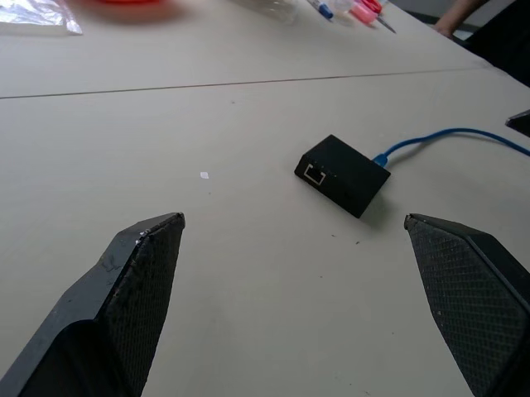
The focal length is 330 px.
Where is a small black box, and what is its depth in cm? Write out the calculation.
Location: (344, 175)
Edge pixels: (309, 150), (373, 195)
Apparent size = sqrt((373 - 309)^2 + (195 - 150)^2) = 78 px
Real size ≈ 5.6 cm
Distance = focal length * real size / apparent size = 330 * 5.6 / 78 = 23.7 cm
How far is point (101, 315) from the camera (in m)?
0.057
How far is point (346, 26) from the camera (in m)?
0.542
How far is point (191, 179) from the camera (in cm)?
21.4
